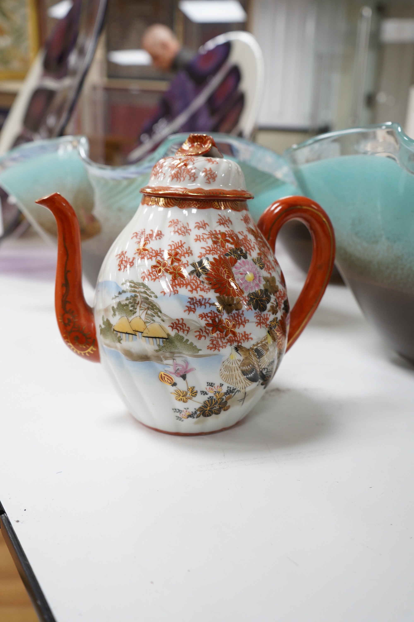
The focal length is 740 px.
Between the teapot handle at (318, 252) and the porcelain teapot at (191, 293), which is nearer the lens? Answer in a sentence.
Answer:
The porcelain teapot is nearer.
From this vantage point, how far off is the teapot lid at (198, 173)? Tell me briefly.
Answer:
About 42.3 cm from the camera.
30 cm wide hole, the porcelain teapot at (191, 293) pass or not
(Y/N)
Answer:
Y.
